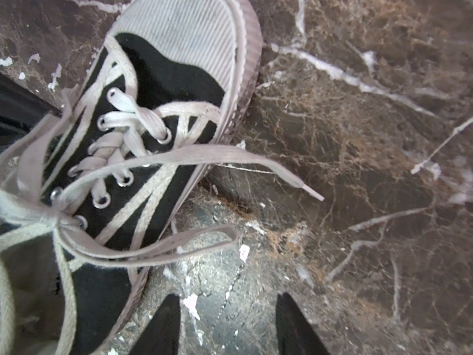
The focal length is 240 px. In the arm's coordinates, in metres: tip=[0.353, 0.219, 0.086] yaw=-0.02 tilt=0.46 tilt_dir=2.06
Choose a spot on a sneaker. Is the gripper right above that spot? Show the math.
Sneaker: at (113, 163)
Going straight down, the gripper lands at: (250, 239)
Offset right in the picture: about -0.063 m
Offset up in the picture: about 0.051 m
Picture right, in the arm's axes = (cos(yaw), sin(yaw)) = (cos(-0.02), sin(-0.02)) = (1.000, -0.020)
Picture up, in the arm's axes = (-sin(yaw), cos(yaw)) = (0.020, 1.000)
Move = offset right * picture right + offset up * picture up = -0.063 * (1.000, -0.020) + 0.051 * (0.020, 1.000) = (-0.062, 0.052) m
New position = tip + move = (0.353, 0.219) + (-0.062, 0.052) = (0.291, 0.271) m
Distance to move = sqrt((-0.062)^2 + 0.052^2) = 0.081 m
Lined up (within 0.02 m)? 0.081 >= 0.02, so no
